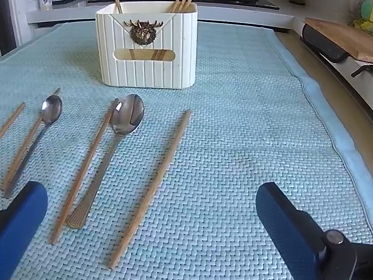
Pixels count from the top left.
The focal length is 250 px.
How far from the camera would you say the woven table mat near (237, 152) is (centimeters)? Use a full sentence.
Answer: The camera is separated from the woven table mat near (237, 152) by 27.3 centimeters.
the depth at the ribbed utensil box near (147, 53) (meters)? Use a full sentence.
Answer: The estimated depth of the ribbed utensil box near (147, 53) from the camera is 0.384 meters.
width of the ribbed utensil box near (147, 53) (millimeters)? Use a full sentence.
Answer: The ribbed utensil box near (147, 53) is roughly 154 millimeters across.
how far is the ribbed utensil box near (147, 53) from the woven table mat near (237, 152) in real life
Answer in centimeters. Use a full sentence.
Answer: Going straight from the woven table mat near (237, 152) to the ribbed utensil box near (147, 53) covers 20.2 centimeters.
